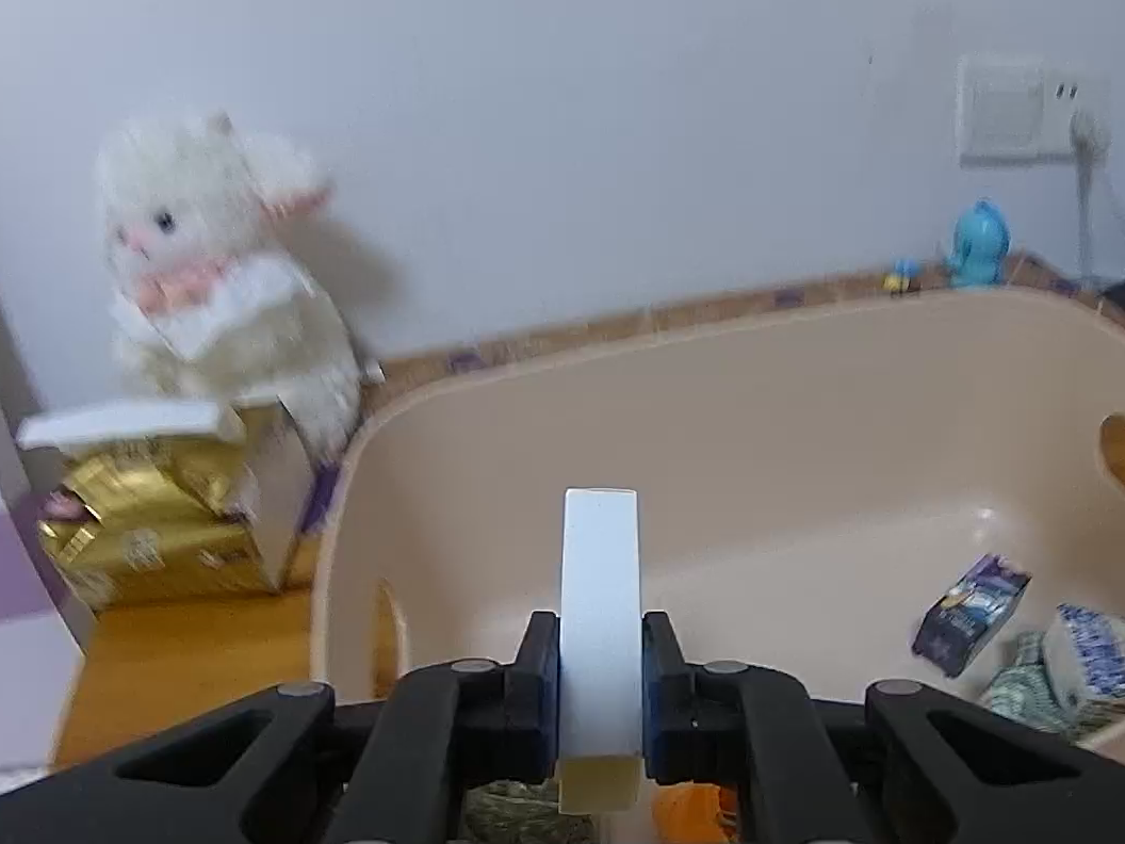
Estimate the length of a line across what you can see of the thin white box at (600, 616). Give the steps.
True size ≈ 6.1 cm
Opposite edges: (600, 489), (600, 811)
Size in the image = 811 - 489 = 322 px
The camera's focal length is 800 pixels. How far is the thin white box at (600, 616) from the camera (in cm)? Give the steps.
Depth = focal length * true size / size in the image = 800 * 6.1 / 322 = 15.2 cm
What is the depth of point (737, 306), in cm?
59.5
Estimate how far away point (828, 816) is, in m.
0.067
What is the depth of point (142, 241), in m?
0.392
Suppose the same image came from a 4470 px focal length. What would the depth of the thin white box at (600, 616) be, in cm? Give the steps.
Depth = focal length * true size / size in the image = 4470 * 6.1 / 322 = 84.7 cm
